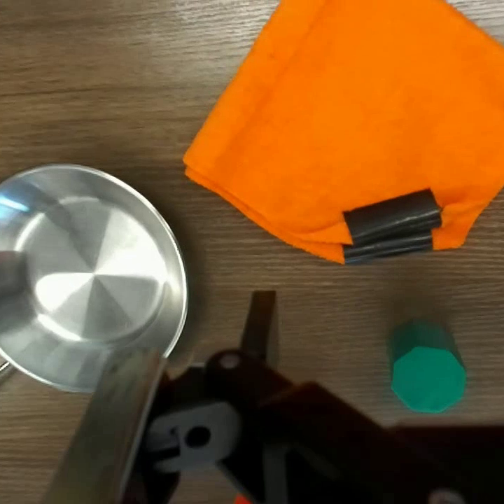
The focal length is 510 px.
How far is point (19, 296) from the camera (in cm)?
32.3
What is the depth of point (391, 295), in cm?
31.5
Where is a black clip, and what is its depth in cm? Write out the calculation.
Position in the image: (393, 225)
Opposite edges: (350, 233), (440, 218)
Apparent span = √((440 − 350)² + (233 − 218)²) = 91 px
Real span ≈ 5.0 cm
Depth = focal length × real span / apparent span = 510 × 5.0 / 91 = 28.0 cm
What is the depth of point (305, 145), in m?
0.288
